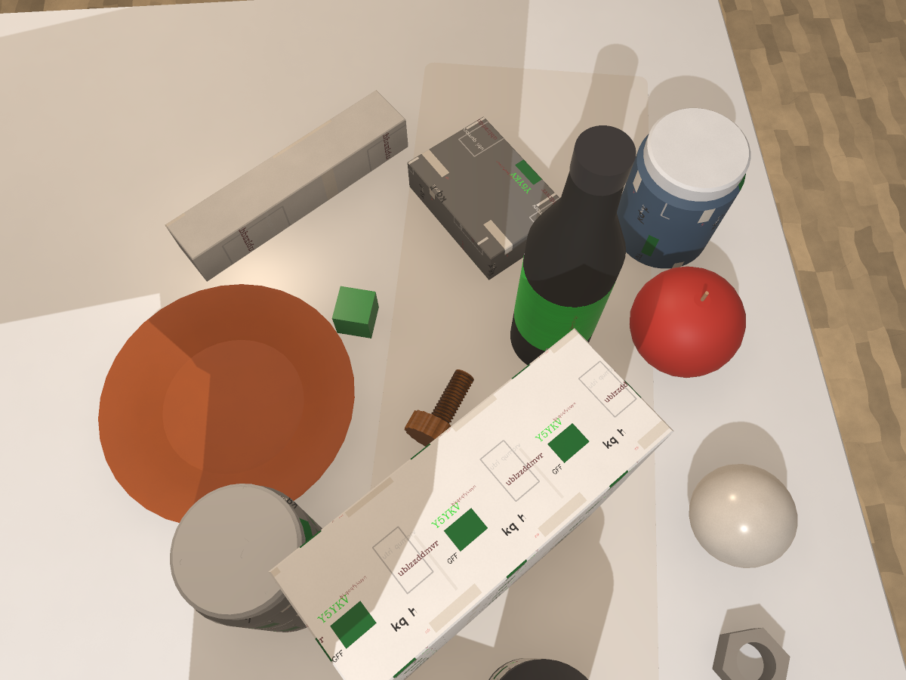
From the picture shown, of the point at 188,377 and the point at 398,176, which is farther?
the point at 398,176

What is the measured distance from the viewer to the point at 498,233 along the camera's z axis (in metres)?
0.571

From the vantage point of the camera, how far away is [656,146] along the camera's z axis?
0.512 m

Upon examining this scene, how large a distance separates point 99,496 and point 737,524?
432 mm

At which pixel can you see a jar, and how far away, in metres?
(239, 556), 0.376 metres

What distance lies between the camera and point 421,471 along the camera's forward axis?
312 mm

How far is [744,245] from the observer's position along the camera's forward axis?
0.608 meters

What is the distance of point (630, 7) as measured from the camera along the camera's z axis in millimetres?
709

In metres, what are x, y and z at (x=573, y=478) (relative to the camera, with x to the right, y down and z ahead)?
(0.050, 0.058, 0.311)

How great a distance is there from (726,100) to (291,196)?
39.3 centimetres

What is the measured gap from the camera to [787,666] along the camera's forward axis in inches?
18.42

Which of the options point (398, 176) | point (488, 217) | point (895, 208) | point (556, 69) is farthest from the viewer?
point (895, 208)

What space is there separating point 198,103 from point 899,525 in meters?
1.153

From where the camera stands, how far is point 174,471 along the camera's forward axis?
0.528 meters

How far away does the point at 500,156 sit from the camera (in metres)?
0.599

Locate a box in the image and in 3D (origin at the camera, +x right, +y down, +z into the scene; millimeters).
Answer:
(289, 185), at (-129, -122, 587)

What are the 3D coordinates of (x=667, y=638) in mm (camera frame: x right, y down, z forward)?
(142, 197, 493)

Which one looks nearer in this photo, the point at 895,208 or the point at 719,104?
the point at 719,104

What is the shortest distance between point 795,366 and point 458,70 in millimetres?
385
